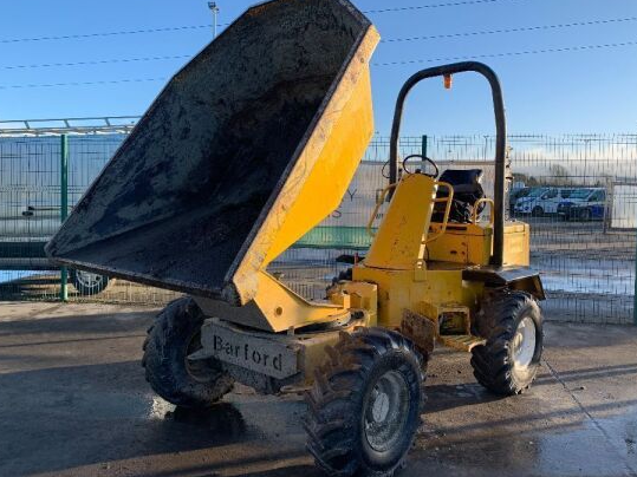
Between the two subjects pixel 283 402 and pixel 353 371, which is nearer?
pixel 353 371

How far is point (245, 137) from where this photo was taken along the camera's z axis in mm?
5029

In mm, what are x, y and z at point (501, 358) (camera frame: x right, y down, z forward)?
(1672, 1095, 5492)

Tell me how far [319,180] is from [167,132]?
164 centimetres

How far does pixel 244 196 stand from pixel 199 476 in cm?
215

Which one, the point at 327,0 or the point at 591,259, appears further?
the point at 591,259

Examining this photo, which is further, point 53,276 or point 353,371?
point 53,276

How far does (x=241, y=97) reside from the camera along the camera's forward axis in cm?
494

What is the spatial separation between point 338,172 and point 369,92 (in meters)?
0.60

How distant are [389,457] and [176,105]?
3151 mm

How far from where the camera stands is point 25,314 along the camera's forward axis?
938 cm

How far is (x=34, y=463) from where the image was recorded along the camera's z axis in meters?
4.29

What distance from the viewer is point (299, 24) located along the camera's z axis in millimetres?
4554

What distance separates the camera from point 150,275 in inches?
159

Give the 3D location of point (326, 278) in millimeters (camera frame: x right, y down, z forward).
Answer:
(180, 866, 13156)

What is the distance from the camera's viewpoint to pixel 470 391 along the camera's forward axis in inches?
236

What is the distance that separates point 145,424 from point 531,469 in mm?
3048

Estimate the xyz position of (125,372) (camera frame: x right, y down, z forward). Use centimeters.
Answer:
(-206, 144, 645)

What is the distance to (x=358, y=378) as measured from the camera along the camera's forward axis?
3.79 meters

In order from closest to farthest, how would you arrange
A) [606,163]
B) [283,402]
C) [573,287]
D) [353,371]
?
1. [353,371]
2. [283,402]
3. [606,163]
4. [573,287]

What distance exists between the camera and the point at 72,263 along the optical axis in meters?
4.43

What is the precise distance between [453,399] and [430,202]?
6.30ft

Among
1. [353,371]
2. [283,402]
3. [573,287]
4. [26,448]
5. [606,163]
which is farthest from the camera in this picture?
[573,287]
